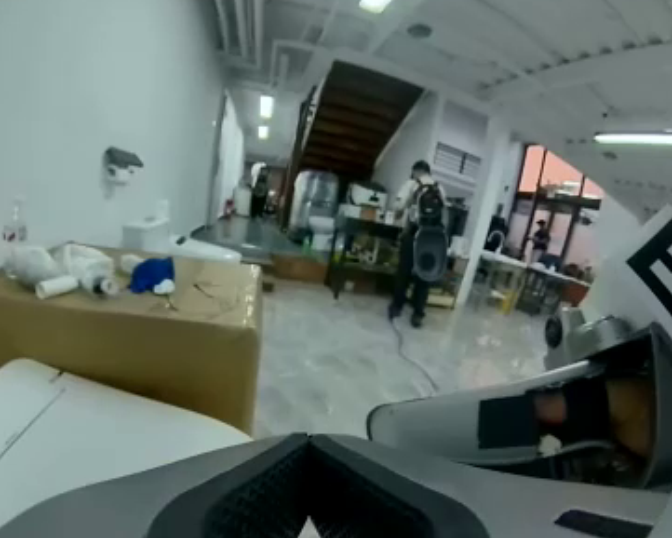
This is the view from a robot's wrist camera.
[request] depth of the spot at [192, 349]
Measure in inches. Digits only.
[reply] 20.5
[request] For this image, determine the depth of the white toilet seen at [53, 436]. Measure in inches. Digits only.
[reply] 11.4
[request] Less than 460 in from the camera: is that where the spot at [514, 194] is? Reply YES or NO.
[reply] YES
[request] The spot at [295, 412] is less than 28 in from camera, true? Reply YES or NO.
[reply] NO
